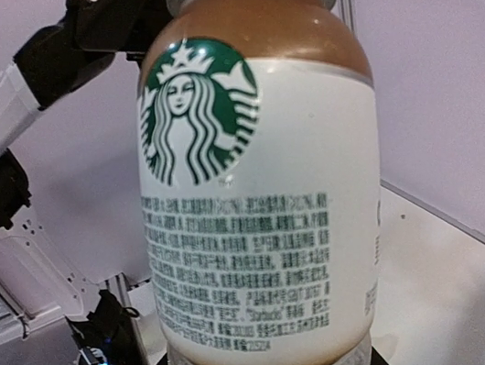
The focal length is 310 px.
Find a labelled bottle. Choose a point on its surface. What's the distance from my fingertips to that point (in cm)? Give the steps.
Where the fingertips would meet: at (270, 346), depth ≈ 9.3 cm
Labelled bottle: at (260, 149), depth ≈ 4.5 cm
Forward = object depth - fingertip depth = 4.5 - 9.3 = -4.8 cm
Right of the fingertips ≈ -0.2 cm
Down from the fingertips ≈ -5.8 cm
Total distance = √(forward² + right² + down²) = √((-4.8)² + (-0.2)² + (-5.8)²) = 7.5 cm
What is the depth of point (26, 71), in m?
0.19
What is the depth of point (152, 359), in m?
0.49
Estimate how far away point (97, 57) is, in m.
0.20
